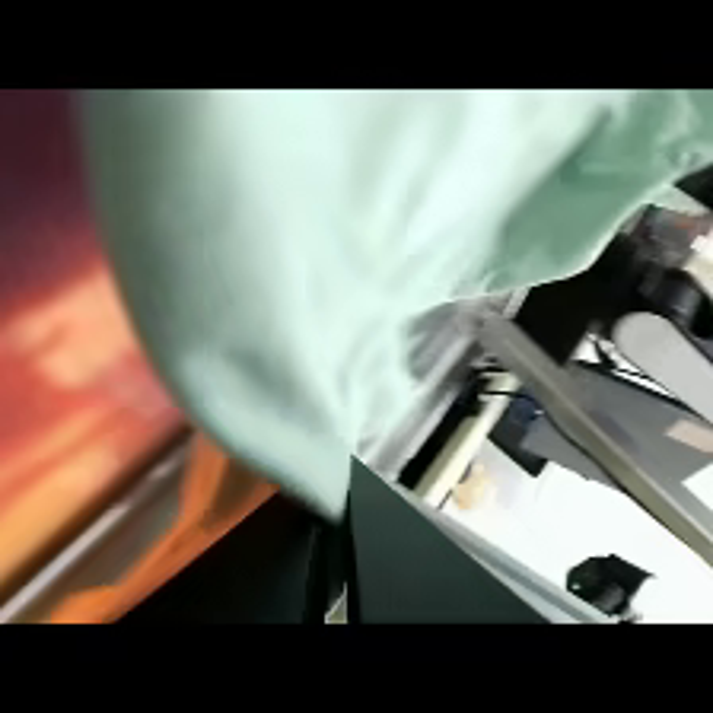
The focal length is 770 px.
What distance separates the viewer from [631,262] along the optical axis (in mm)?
654

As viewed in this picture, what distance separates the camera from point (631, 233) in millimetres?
674

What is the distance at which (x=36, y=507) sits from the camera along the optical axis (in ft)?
0.58

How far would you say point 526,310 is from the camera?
27.51 inches

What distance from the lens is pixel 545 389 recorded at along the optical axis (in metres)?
0.54
